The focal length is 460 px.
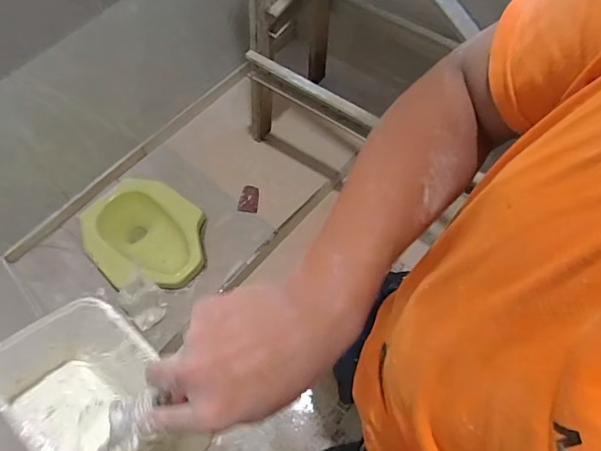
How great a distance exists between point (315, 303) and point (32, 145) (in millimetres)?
1328

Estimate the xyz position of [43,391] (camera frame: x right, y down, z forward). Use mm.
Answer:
(-235, 151, 400)

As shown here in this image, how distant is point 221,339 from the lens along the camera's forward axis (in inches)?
11.04

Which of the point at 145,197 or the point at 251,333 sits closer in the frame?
the point at 251,333

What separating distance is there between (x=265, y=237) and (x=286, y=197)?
0.552ft

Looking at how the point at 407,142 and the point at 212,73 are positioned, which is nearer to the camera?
the point at 407,142

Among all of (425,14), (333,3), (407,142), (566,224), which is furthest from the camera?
(333,3)

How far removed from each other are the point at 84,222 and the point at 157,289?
1.410ft

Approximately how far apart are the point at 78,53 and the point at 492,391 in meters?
1.455

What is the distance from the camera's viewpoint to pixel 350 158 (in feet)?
5.476

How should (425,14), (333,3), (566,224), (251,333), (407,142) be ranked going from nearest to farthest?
(566,224), (251,333), (407,142), (425,14), (333,3)

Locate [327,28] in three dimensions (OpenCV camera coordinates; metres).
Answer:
(0.090, -0.680, 1.582)

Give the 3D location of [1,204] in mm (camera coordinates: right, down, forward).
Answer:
(-914, -64, 1331)

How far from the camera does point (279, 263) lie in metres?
1.515

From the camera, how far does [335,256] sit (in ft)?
1.022

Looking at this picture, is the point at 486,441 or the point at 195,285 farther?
the point at 195,285

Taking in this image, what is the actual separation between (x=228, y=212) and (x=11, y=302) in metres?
0.757

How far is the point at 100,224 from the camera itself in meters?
1.576

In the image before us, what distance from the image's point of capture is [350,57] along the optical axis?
1.757m

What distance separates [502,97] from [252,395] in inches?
10.30

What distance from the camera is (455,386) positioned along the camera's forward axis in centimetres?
33.5

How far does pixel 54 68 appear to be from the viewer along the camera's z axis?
1324 mm

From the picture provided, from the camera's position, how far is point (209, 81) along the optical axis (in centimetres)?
164.4
